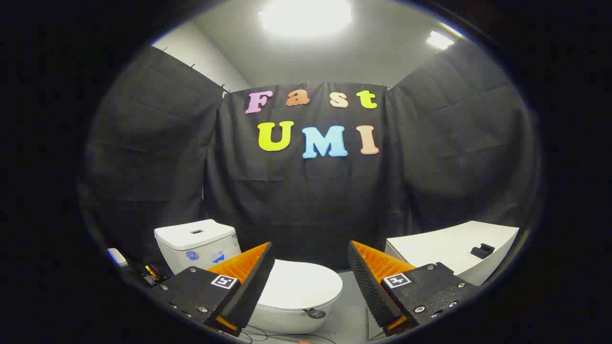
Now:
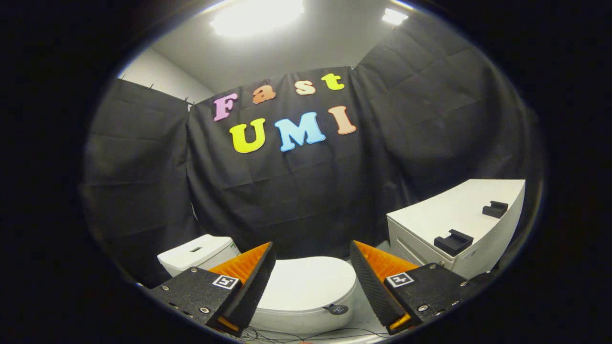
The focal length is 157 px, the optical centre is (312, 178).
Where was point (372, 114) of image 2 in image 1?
[398, 139]
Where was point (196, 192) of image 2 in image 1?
[209, 177]
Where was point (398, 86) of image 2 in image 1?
[428, 116]
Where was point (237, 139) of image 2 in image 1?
[263, 135]
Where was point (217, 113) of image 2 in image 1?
[250, 107]
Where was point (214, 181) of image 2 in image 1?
[231, 171]
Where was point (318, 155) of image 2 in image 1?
[337, 169]
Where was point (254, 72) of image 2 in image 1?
[294, 74]
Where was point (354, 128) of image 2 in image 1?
[376, 150]
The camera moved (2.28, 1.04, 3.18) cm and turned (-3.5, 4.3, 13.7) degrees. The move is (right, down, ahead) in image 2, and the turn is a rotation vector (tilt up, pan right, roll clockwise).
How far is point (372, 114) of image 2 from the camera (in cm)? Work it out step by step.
Same point in image 1: (398, 139)
Lens distortion: too large to triangulate
Depth ≈ 116.6 cm
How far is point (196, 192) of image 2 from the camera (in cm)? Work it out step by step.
Same point in image 1: (209, 177)
Lens distortion: too large to triangulate
Depth ≈ 103.9 cm
